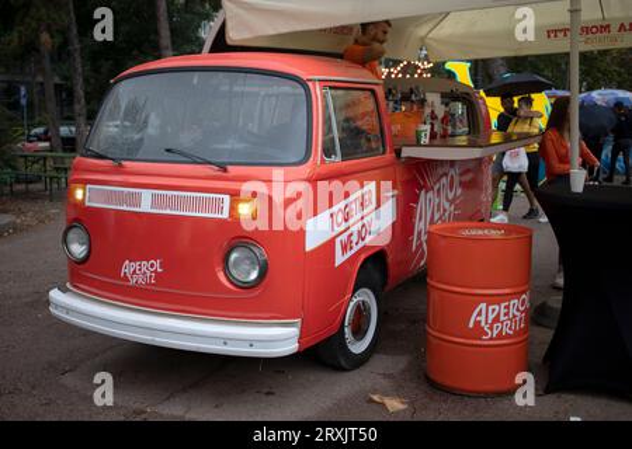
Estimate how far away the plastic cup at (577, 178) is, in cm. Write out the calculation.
Edges: (578, 167), (578, 193)
Real span ≈ 17.2 cm
Apparent span = 193 − 167 = 26 px
Focal length ≈ 660 px
Depth = focal length × real span ÷ apparent span = 660 × 17.2 ÷ 26 = 436.6 cm
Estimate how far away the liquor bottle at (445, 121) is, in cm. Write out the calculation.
Edges: (445, 108), (445, 138)
Real span ≈ 28.9 cm
Apparent span = 138 − 108 = 30 px
Depth = focal length × real span ÷ apparent span = 660 × 28.9 ÷ 30 = 635.8 cm
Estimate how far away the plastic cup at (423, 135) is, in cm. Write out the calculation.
Edges: (423, 123), (423, 144)
Real span ≈ 17.4 cm
Apparent span = 144 − 123 = 21 px
Depth = focal length × real span ÷ apparent span = 660 × 17.4 ÷ 21 = 546.9 cm
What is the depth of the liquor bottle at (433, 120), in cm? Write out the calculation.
Edges: (433, 102), (434, 139)
Real span ≈ 34.4 cm
Apparent span = √((434 − 433)² + (139 − 102)²) = 37 px
Depth = focal length × real span ÷ apparent span = 660 × 34.4 ÷ 37 = 613.6 cm
